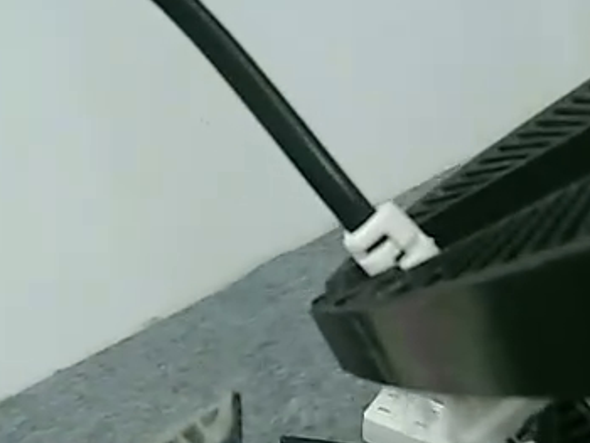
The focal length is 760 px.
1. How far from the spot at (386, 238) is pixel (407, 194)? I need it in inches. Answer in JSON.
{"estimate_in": 22.1}
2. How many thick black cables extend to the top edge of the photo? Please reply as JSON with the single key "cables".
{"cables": 1}
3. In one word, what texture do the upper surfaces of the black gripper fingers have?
Ridged
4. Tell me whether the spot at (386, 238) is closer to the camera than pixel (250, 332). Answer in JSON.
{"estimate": true}
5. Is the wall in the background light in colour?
Yes, it is light.
